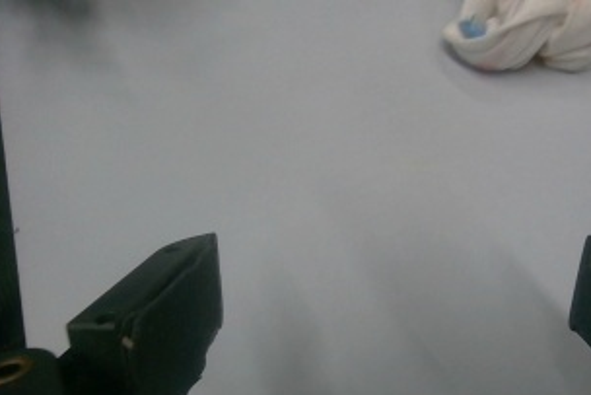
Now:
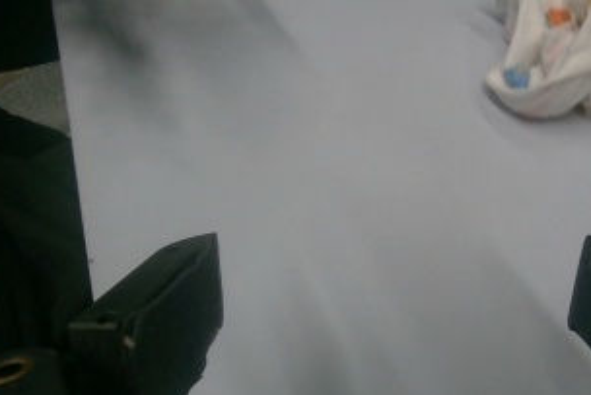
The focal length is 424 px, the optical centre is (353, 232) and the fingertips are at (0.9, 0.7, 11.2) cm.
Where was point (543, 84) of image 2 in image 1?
[499, 31]
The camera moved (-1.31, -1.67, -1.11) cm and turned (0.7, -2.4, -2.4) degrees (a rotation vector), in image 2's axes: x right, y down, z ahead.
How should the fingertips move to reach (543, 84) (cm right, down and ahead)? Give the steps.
In image 1: (499, 31)
Lens distortion: small
Corrected for the turn = (499, 31) rotated by (-0.7, 2.4, 2.4) degrees = (527, 41)
Shift in y = 41 - 84 = -43 px
Pixels from centre = 41 - 232 = -191 px
Depth = (focal length * move down - pixels from centre * move ahead) / shift = (424 * (-1.67) - (-191) * (-1.11)) / (-43) = (-708.08 - 212.01) / (-43) = -920.09 / (-43) = 21.4 cm
Right of the camera = (x - centre x) * depth / focal length = (543 - 353) * 21.4 / 424 = 9.6 cm
Down from the camera = (y - centre y) * depth / focal length = (84 - 232) * 21.4 / 424 = -7.5 cm
From the fingertips = (right, down, depth) - fingertips = (9.6, -7.5, 21.4) - (0.9, 0.7, 11.2) = (8.7, -8.2, 10.2) cm
Between the fingers? no
